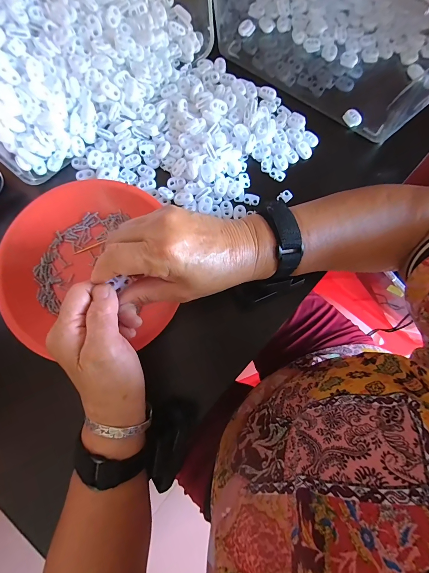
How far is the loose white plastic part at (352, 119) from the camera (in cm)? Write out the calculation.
Endpoints: (345, 111), (358, 125)
Real size ≈ 2.4 cm
Size in pixels = √((358 - 345)² + (125 - 111)²) = 19 px
Focal length ≈ 280 px
Depth = focal length · real size / size in pixels = 280 · 2.4 / 19 = 35.4 cm
